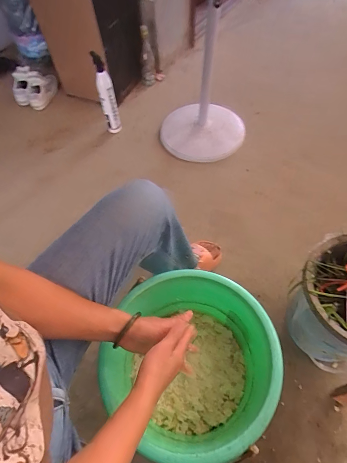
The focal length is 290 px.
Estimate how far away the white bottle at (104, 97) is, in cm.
125.1
